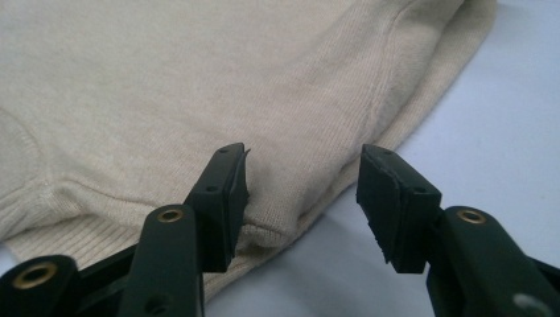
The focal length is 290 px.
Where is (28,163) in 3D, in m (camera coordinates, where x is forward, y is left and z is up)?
(0.147, 0.130, -0.003)

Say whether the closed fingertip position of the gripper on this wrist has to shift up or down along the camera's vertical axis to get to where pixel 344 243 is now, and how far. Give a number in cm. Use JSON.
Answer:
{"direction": "down", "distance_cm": 3.0}

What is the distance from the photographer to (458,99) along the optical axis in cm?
15.8

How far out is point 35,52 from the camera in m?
0.22

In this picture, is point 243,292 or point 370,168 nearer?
point 370,168

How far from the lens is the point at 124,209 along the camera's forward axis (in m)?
0.12

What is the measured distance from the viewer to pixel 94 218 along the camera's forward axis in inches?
4.97

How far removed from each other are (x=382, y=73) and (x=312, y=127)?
5.1 cm

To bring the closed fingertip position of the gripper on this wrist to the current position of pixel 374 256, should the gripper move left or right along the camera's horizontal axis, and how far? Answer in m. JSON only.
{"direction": "right", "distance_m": 0.030}

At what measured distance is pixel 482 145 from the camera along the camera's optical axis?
0.14 meters

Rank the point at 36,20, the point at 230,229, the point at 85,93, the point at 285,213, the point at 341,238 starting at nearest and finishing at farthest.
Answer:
the point at 230,229 → the point at 285,213 → the point at 341,238 → the point at 85,93 → the point at 36,20

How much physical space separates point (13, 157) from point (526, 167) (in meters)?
0.26

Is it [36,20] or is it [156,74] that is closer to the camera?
[156,74]

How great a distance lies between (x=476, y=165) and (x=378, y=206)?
0.08 metres

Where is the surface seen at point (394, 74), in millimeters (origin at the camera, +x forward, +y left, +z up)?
(149, -60, 43)

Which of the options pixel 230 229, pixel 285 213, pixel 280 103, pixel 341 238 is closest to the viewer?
pixel 230 229

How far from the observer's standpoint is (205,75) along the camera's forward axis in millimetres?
188

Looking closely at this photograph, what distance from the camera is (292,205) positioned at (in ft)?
0.33

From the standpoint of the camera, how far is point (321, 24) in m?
0.21

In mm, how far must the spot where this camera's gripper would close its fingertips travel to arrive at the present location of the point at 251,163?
26

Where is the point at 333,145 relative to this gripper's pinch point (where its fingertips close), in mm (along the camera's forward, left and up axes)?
(6, -13, 12)

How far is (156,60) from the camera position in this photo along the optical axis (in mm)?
203

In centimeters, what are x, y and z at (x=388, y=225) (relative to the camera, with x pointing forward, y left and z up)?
(7.6, -2.9, -1.8)

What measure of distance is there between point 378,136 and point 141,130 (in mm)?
127

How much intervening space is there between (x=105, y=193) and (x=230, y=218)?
0.08 metres

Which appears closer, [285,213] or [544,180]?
[285,213]

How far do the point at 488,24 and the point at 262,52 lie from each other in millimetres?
157
